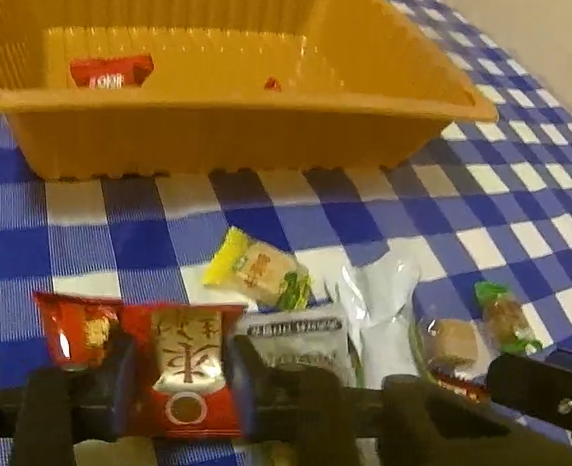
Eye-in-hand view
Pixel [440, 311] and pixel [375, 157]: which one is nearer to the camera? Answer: pixel [440, 311]
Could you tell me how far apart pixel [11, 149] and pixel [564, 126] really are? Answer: approximately 51.3 cm
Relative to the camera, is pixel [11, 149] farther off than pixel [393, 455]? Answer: yes
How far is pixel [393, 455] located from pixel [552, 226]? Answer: approximately 31.2 cm
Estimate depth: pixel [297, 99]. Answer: approximately 21.0 cm
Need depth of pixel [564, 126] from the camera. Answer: approximately 47.5 cm
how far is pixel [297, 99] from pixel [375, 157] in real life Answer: approximately 9.7 cm
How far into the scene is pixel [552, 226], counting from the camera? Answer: approximately 33.7 cm
